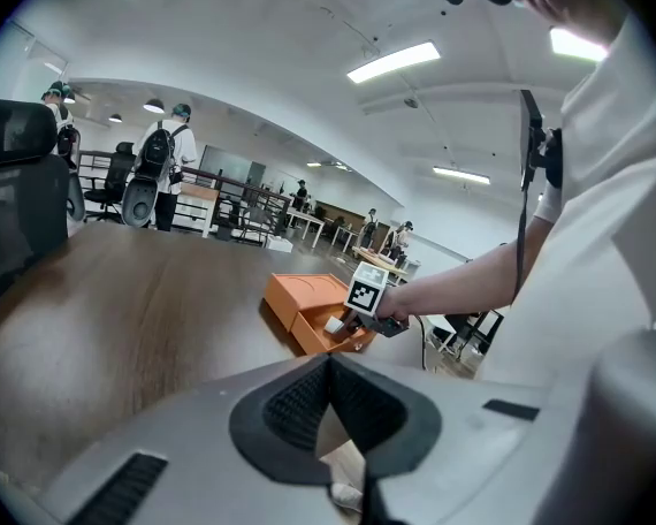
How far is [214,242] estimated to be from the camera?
649 mm

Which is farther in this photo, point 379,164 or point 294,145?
point 294,145

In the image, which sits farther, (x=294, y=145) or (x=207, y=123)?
(x=294, y=145)

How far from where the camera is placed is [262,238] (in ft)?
10.337

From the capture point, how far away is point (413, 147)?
366.3cm

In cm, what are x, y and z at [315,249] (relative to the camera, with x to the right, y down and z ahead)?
(-32.3, -35.8, 463.6)

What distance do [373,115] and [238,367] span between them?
461.7 centimetres

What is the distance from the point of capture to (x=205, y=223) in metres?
1.781

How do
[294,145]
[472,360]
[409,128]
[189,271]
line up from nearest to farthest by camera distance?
1. [189,271]
2. [472,360]
3. [409,128]
4. [294,145]

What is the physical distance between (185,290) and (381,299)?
45.3 cm

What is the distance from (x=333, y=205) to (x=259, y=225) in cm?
319.9

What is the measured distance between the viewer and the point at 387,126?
3.307 metres

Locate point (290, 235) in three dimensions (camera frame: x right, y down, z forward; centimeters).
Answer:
(-106.2, -77.6, 484.6)

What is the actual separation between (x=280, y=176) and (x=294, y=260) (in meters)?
5.000

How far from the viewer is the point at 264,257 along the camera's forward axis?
0.719 meters

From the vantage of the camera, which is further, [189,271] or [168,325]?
[189,271]

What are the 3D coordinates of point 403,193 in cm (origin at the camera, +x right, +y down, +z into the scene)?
(230.0, -210.3, 491.0)

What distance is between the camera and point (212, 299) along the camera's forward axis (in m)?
0.367

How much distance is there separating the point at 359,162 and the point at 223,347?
4.366m

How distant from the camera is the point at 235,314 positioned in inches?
14.12

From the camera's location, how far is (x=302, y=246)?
4298 millimetres

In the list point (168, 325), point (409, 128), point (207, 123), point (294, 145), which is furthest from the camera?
point (294, 145)

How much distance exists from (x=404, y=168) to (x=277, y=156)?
3862mm
